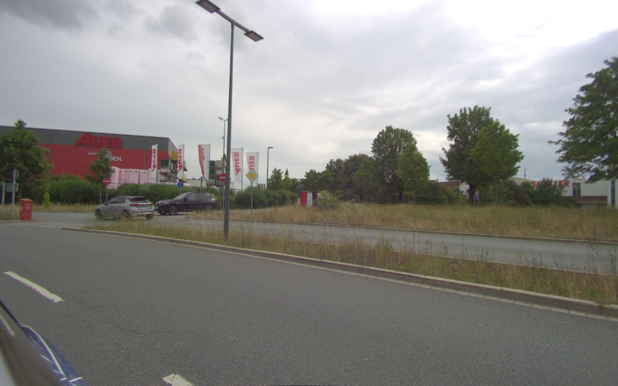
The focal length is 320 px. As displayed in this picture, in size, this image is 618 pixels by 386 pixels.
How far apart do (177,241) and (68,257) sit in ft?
8.41

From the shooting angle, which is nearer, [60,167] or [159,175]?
[159,175]

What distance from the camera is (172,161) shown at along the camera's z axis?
5656cm

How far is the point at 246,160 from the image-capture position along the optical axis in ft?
135

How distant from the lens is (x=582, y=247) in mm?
8521

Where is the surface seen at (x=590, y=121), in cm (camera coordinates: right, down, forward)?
(2000, -475, 2240)

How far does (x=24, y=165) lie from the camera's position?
127 ft

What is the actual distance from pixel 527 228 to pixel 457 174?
28816 mm

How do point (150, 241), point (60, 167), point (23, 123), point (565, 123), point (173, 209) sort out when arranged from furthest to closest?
point (60, 167), point (23, 123), point (565, 123), point (173, 209), point (150, 241)

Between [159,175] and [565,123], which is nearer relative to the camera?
[565,123]

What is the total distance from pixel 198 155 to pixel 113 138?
2723 centimetres

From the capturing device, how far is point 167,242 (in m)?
9.61

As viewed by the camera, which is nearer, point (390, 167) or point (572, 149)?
point (572, 149)

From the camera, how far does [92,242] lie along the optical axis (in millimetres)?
10023

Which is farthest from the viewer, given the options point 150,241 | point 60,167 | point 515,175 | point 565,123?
point 60,167

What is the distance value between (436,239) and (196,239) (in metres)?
7.60

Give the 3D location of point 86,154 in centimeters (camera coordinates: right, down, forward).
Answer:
(-3590, -593, 5299)

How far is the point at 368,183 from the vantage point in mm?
49229

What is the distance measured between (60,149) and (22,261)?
56248 millimetres

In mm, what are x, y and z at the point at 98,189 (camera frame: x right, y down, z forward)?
(-24740, -243, 38681)

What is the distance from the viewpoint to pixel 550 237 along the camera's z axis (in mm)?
9772

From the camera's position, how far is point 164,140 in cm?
5623

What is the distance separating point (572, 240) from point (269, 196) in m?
33.7
